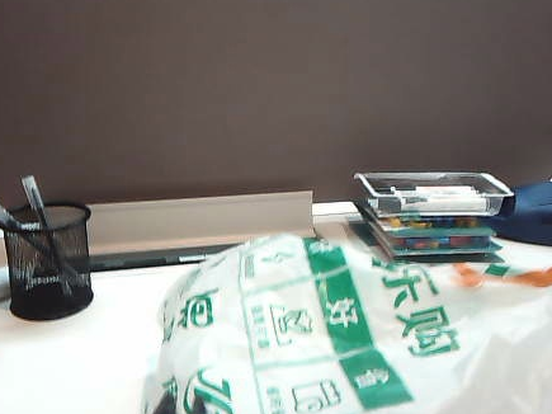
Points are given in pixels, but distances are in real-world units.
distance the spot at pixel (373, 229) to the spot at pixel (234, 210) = 7.4 inches
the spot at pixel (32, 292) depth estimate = 22.3 inches
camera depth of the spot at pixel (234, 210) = 31.0 inches
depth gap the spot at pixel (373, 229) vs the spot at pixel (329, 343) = 18.3 inches
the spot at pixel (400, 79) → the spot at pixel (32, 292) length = 22.1 inches
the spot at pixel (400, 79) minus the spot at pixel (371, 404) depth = 22.3 inches
